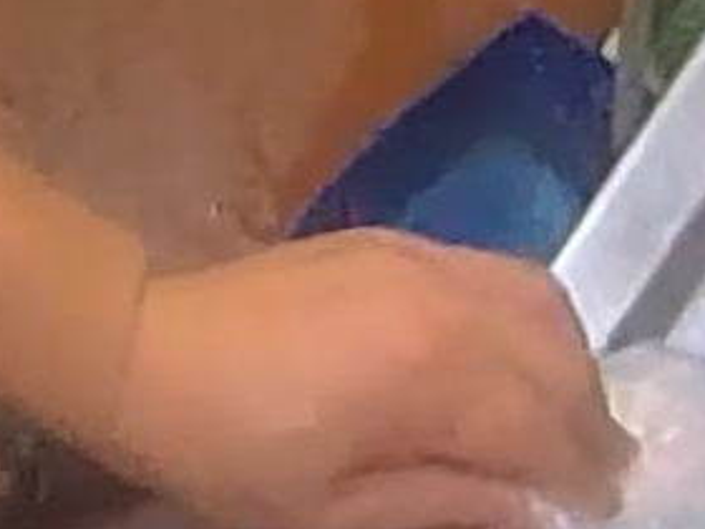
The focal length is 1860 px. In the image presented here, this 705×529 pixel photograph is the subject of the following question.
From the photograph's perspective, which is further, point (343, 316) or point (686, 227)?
point (686, 227)

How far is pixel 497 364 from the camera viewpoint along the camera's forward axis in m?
0.459

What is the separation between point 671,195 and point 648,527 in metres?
0.150

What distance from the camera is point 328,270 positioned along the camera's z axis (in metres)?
0.467

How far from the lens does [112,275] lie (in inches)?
17.74

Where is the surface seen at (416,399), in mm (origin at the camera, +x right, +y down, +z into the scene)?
(15, 32, 448)

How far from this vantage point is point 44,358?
1.453 ft

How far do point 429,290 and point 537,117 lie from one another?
74.2cm

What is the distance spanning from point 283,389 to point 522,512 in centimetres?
7.4

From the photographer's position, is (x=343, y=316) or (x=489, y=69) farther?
(x=489, y=69)

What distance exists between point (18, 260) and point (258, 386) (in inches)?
2.53

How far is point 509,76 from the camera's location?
120.9 centimetres

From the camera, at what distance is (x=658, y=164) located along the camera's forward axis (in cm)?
61.4

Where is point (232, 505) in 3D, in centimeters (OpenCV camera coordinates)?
(-3.0, 6.0, 46.1)

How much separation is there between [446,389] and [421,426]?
1.1 centimetres

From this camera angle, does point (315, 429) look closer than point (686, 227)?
Yes

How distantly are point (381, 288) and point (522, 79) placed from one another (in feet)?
2.494

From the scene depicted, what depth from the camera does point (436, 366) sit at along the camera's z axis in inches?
17.79

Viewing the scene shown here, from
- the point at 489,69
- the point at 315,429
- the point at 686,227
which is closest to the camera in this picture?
the point at 315,429

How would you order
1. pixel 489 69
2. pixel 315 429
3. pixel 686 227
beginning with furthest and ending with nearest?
1. pixel 489 69
2. pixel 686 227
3. pixel 315 429

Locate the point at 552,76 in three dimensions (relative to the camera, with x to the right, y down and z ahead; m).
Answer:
(0.128, -0.120, 1.201)

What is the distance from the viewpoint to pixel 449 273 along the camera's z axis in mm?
477

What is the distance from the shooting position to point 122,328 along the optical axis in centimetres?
45.0
